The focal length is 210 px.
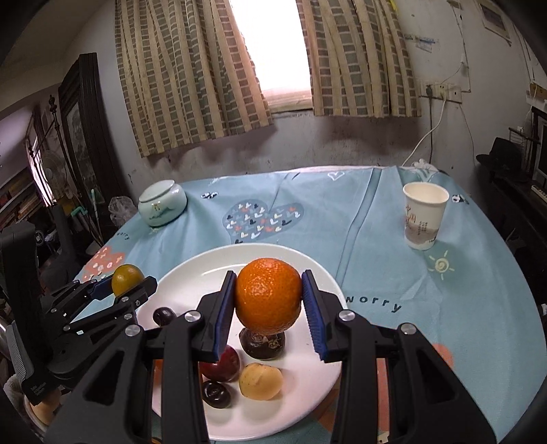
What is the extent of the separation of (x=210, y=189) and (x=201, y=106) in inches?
22.44

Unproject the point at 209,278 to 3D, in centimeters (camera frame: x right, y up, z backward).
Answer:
(-9.0, -8.1, -29.0)

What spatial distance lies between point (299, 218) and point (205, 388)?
31.1cm

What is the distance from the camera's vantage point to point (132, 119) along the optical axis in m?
0.986

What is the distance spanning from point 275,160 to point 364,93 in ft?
1.848

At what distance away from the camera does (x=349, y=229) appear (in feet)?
1.066

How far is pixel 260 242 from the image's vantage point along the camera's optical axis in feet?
1.186

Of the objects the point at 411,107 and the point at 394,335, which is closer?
the point at 394,335

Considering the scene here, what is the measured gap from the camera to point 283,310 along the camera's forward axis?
0.332 feet

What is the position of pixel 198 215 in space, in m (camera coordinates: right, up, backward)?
(-0.169, 0.017, -0.471)

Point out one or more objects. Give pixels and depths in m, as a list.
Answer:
- yellow fruit (260, 381): 0.136 m
- yellow-green orange (126, 278): 0.161 m
- red fruit (222, 365): 0.154 m
- paper cup (424, 215): 0.224 m

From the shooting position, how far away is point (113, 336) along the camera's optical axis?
9.0 centimetres

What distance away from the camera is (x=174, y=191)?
1.620 feet

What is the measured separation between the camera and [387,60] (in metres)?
0.524

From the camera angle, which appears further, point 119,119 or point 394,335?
point 119,119

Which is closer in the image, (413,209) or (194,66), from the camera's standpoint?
(413,209)

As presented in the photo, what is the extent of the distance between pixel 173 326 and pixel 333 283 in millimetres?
187

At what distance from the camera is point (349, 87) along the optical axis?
2.105ft
